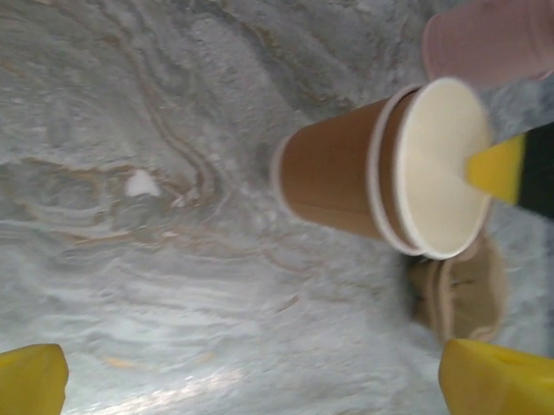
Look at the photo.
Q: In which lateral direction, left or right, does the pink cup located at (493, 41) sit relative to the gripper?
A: Right.
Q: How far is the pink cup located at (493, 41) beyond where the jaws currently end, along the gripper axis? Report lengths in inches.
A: 12 inches.
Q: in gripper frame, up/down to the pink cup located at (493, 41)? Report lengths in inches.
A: Up 3 inches.
